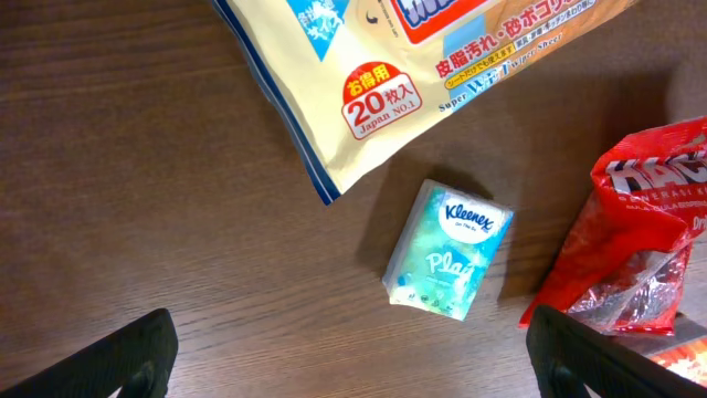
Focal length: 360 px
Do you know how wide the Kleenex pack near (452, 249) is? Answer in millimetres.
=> 55 mm
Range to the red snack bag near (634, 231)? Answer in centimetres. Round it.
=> 19 cm
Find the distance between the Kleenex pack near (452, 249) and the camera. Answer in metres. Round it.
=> 0.21 m
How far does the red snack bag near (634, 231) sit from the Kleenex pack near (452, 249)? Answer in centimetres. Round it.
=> 10 cm
